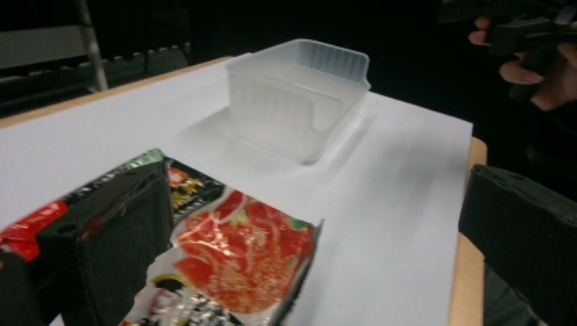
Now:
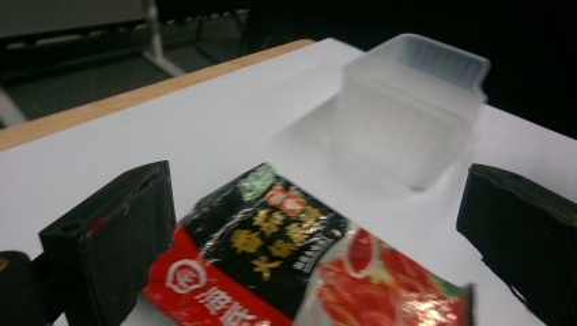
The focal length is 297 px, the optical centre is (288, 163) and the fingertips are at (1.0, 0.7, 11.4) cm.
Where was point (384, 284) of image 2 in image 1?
[241, 225]
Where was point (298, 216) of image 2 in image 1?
[180, 186]
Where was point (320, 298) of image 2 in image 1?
[181, 240]
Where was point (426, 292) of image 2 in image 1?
[277, 228]
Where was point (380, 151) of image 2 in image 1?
[269, 134]
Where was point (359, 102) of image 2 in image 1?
[245, 93]
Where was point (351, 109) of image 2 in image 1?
[239, 100]
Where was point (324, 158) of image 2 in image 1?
[224, 146]
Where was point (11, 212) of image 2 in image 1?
out of view
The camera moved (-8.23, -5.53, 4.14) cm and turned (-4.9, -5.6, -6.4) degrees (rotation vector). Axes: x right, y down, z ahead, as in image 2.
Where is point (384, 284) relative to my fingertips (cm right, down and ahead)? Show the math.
Match in image 1: (241, 225)
Lens distortion: small
Without the rotation = (241, 225) rotated by (4.9, 5.6, 6.4) degrees = (266, 195)
Disparity in x = 266 − 384 = -118 px
Pixels from centre = 266 − 288 = -22 px
Depth = (focal length × move right − pixels from centre × move ahead) / disparity = (297 × (-8.23) − (-22) × 4.14) / (-118) = (-2444.31 − (-91.08)) / (-118) = -2353.23 / (-118) = 19.9 cm
Right of the camera = (x − centre x) × depth / focal length = (384 − 288) × 19.9 / 297 = 6.4 cm
Down from the camera = (y − centre y) × depth / focal length = (284 − 163) × 19.9 / 297 = 8.1 cm
Offset = (right, down, depth) − fingertips = (6.4, 8.1, 19.9) − (1.0, 0.7, 11.4) = (5.4, 7.4, 8.5) cm
Between the fingers? no
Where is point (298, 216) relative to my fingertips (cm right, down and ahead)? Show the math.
Match in image 1: (180, 186)
Lens distortion: small
Without the rotation = (180, 186) rotated by (4.9, 5.6, 6.4) degrees = (211, 150)
Disparity in x = 211 − 298 = -87 px
Pixels from centre = 211 − 288 = -77 px
Depth = (focal length × move right − pixels from centre × move ahead) / disparity = (297 × (-8.23) − (-77) × 4.14) / (-87) = (-2444.31 − (-318.78)) / (-87) = -2125.53 / (-87) = 24.4 cm
Right of the camera = (x − centre x) × depth / focal length = (298 − 288) × 24.4 / 297 = 0.8 cm
Down from the camera = (y − centre y) × depth / focal length = (216 − 163) × 24.4 / 297 = 4.4 cm
Offset = (right, down, depth) − fingertips = (0.8, 4.4, 24.4) − (1.0, 0.7, 11.4) = (-0.2, 3.7, 13.0) cm
Between the fingers? no
